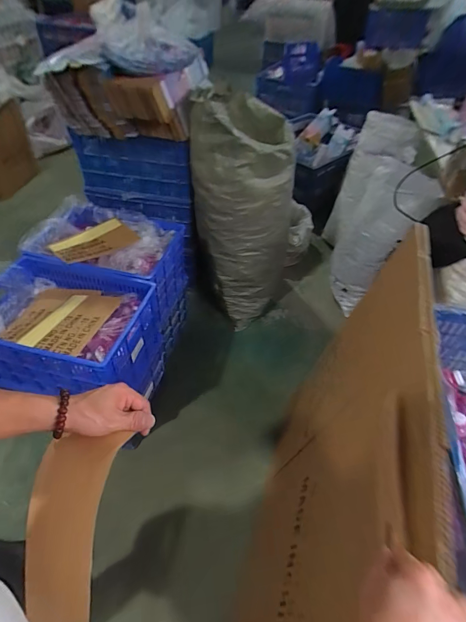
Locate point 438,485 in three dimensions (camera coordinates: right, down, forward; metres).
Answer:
(0.222, 0.189, 0.373)

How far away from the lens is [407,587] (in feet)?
0.91

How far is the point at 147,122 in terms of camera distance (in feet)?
4.06

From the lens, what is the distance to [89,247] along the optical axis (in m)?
1.32

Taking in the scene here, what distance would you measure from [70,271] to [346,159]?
2.21m

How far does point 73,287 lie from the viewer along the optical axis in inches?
49.02

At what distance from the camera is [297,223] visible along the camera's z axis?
222.7 centimetres

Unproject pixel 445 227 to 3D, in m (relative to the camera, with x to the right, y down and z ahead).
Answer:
(0.609, -0.240, 0.990)

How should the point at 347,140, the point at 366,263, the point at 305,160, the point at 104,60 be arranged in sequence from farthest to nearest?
the point at 347,140
the point at 305,160
the point at 366,263
the point at 104,60

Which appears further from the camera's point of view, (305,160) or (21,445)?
(305,160)

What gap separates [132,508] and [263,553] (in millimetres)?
502

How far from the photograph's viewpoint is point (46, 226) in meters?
1.35

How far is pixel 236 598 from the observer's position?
99.1cm

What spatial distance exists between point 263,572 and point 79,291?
3.525 ft

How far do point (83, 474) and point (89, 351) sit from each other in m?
0.64

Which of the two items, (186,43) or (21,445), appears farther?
(186,43)

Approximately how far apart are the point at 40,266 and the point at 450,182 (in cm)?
158.8

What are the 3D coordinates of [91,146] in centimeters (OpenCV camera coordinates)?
(-58.8, -68.4, 143.2)

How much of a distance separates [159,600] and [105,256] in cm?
110.5

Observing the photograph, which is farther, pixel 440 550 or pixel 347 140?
pixel 347 140

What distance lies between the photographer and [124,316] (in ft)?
3.65

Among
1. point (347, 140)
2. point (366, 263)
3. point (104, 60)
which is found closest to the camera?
point (104, 60)

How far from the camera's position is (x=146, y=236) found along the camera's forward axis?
52.65 inches
